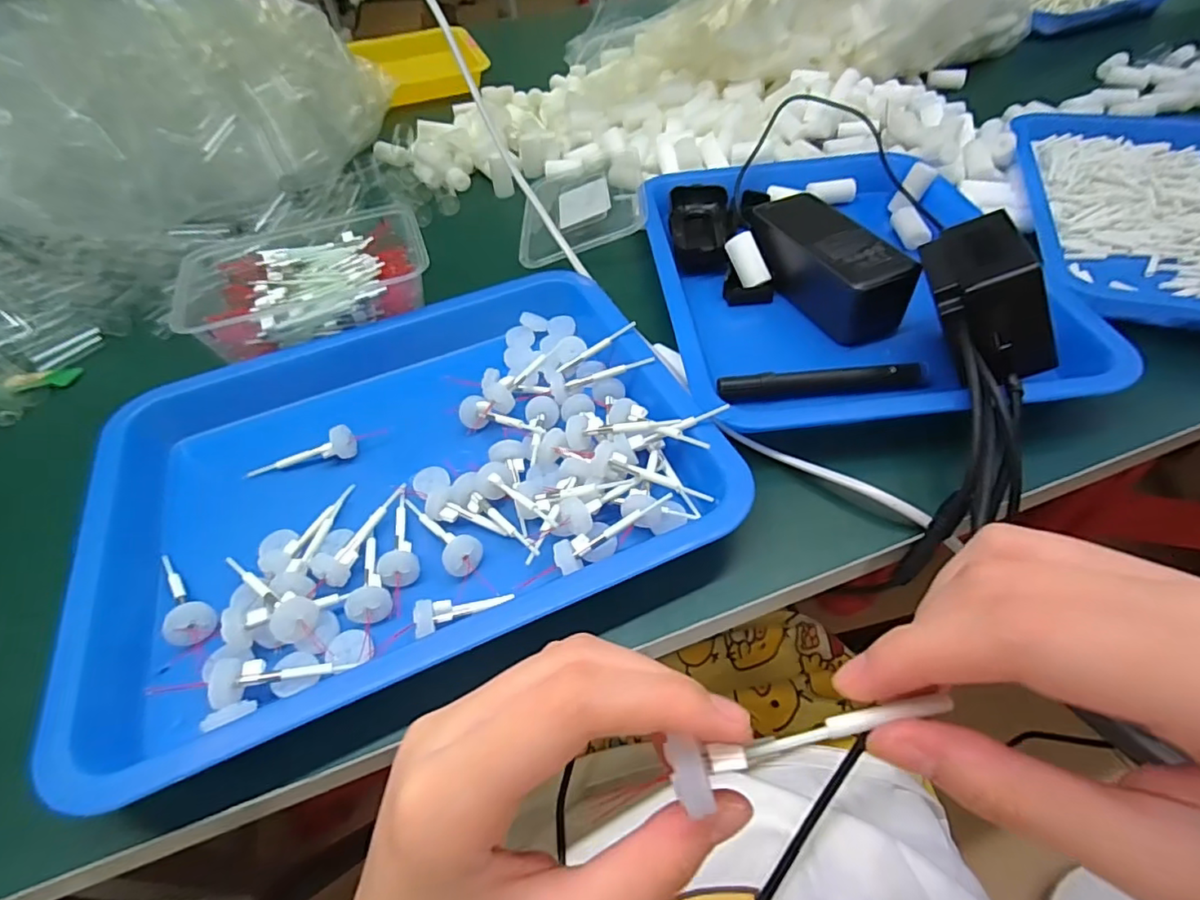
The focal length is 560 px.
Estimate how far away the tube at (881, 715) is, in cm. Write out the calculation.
Edges: (827, 729), (951, 699)
Physical span ≈ 3.2 cm
Apparent span = √((951 − 827)² + (729 − 699)²) = 128 px
Depth = focal length × physical span ÷ apparent span = 560 × 3.2 ÷ 128 = 14.0 cm
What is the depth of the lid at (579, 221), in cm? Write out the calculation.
Edges: (520, 235), (639, 195)
Physical span ≈ 11.8 cm
Apparent span = √((639 − 520)² + (235 − 195)²) = 126 px
Depth = focal length × physical span ÷ apparent span = 560 × 11.8 ÷ 126 = 52.4 cm
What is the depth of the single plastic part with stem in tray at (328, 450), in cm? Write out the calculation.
Edges: (247, 473), (357, 451)
Physical span ≈ 6.9 cm
Apparent span = √((357 − 247)² + (473 − 451)²) = 112 px
Depth = focal length × physical span ÷ apparent span = 560 × 6.9 ÷ 112 = 34.5 cm
